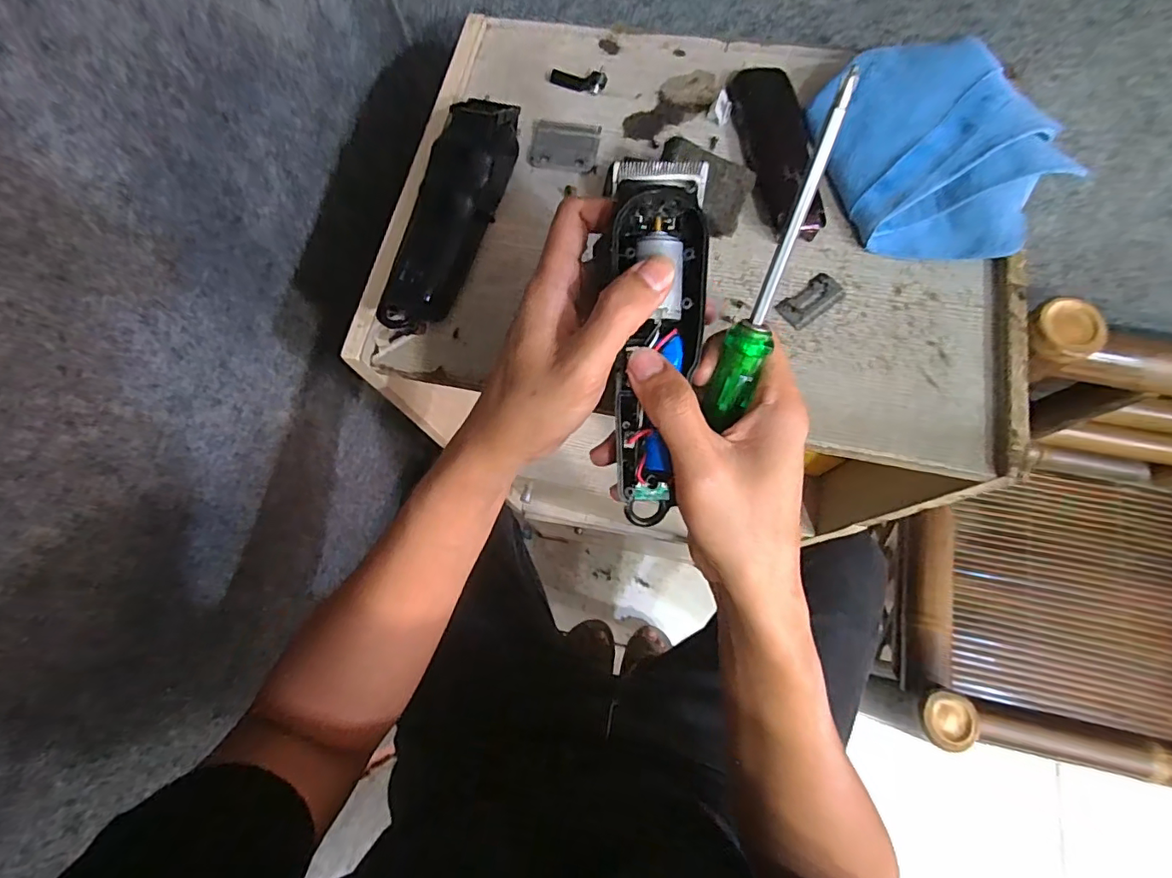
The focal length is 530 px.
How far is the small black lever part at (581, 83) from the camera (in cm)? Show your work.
Endpoints: (547, 79), (607, 82)
Real span ≈ 4.4 cm
Apparent span = sqrt((607 - 547)^2 + (82 - 79)^2) = 60 px
Depth = focal length * real span / apparent span = 530 * 4.4 / 60 = 38.9 cm
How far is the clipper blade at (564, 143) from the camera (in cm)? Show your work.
Endpoints: (530, 142), (598, 150)
Real span ≈ 4.9 cm
Apparent span = sqrt((598 - 530)^2 + (150 - 142)^2) = 68 px
Depth = focal length * real span / apparent span = 530 * 4.9 / 68 = 38.2 cm
